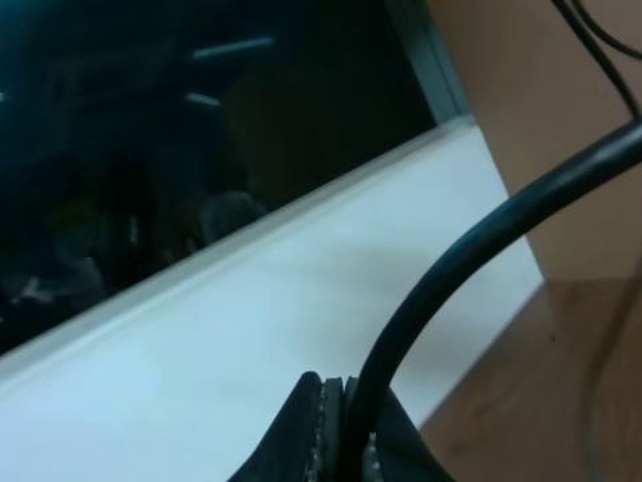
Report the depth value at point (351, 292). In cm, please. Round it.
61 centimetres

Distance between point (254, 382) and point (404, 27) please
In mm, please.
822 millimetres

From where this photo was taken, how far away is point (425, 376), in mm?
669 millimetres

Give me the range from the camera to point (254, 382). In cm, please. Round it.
52 centimetres

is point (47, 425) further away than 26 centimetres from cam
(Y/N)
Y

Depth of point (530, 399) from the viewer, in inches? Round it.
23 inches

